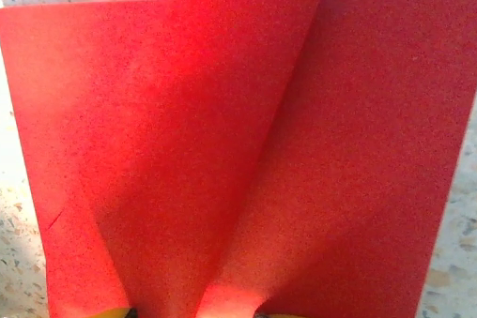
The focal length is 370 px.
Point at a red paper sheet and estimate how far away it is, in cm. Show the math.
Position in the image: (197, 204)
Edge pixels: (30, 184), (449, 184)
Apparent span = 449 − 30 = 419 px
True span ≈ 9.5 cm
Depth = focal length × true span / apparent span = 370 × 9.5 / 419 = 8.4 cm
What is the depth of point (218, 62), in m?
0.068
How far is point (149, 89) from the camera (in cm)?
7.5
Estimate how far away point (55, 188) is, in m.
0.095
